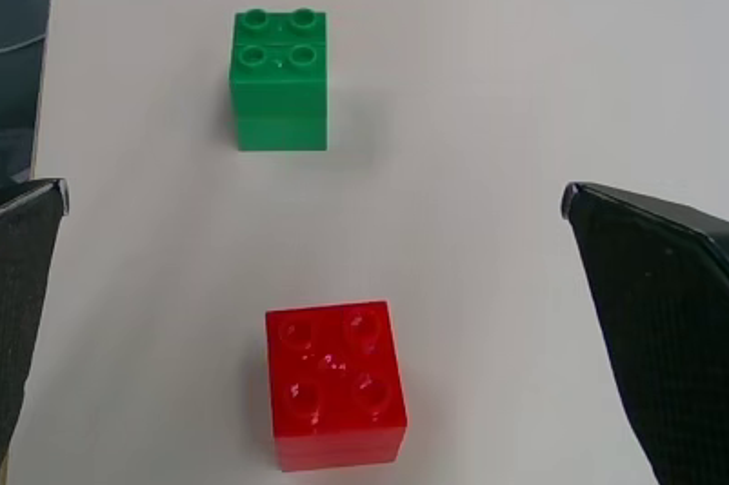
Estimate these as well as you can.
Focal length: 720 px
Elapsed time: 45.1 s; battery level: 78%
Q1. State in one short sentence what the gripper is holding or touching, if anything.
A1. The gripper isn't holding or touching anything.

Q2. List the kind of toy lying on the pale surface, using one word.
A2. Blocks

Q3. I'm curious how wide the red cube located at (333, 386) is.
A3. ~0.031 metres

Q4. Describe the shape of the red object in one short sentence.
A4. It is a roughly cube-shaped block with four round studs on top.

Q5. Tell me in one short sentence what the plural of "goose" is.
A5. The plural of "goose" is "geese".

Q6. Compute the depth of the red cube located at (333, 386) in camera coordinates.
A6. ~0.168 metres

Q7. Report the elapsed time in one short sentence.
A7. The elapsed time is 45.1 s.

